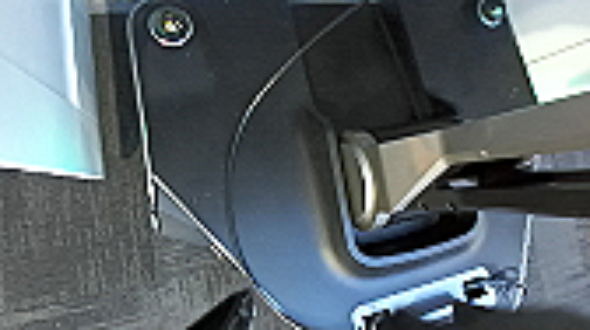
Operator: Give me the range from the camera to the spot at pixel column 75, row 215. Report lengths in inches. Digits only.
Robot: 24.5
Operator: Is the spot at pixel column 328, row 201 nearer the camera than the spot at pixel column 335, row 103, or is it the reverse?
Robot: spot at pixel column 328, row 201
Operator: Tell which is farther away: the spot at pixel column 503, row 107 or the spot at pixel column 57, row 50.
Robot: spot at pixel column 503, row 107
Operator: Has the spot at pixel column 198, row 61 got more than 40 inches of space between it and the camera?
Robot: nope
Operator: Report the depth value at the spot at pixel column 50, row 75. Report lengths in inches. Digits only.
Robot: 15.8
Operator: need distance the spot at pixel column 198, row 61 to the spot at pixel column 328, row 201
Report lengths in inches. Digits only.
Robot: 10.0
